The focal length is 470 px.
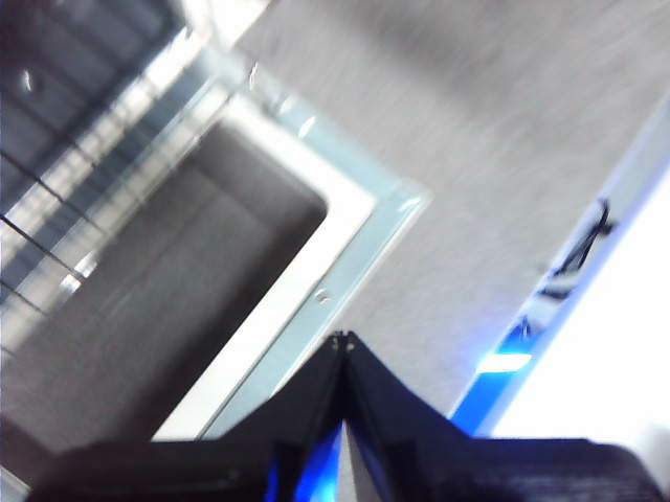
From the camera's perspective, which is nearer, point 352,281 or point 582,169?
point 352,281

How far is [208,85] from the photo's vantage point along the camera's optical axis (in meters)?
0.332

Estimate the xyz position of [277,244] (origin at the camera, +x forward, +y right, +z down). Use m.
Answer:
(0.327, -0.045, -0.005)

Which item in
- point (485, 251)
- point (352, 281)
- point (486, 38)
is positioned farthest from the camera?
point (486, 38)

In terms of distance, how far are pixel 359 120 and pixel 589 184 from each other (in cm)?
18.0

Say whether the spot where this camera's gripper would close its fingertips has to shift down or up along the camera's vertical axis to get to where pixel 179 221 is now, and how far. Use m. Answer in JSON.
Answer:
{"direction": "up", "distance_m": 0.050}

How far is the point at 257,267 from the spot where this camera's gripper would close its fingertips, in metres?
0.209

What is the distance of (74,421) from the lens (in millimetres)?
295

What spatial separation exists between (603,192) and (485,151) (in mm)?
97

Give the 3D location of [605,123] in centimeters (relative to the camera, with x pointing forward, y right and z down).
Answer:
(37.0, 20.3, -9.9)

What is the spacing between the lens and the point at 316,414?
86 mm

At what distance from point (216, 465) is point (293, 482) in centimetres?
1.8

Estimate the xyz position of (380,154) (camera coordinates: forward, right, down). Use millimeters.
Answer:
(346, 27, -71)

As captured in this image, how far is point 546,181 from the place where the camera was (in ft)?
1.171

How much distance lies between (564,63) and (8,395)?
1.490 ft

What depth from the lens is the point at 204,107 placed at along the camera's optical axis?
1.091 ft

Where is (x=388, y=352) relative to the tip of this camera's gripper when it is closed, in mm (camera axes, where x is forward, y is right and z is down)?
(201, 30, 40)

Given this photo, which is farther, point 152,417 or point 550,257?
point 550,257

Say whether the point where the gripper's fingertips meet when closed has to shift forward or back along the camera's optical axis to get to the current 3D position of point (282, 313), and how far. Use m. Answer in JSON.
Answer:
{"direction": "forward", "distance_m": 0.159}

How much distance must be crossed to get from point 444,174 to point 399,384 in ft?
0.895

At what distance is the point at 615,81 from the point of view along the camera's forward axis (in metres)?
0.377

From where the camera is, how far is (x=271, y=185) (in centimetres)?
33.3

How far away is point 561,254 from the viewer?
34.9 centimetres

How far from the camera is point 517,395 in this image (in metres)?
0.329

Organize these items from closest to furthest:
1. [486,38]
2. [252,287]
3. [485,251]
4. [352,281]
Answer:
[352,281] < [252,287] < [485,251] < [486,38]

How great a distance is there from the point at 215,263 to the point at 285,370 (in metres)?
0.092

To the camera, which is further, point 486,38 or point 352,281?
point 486,38
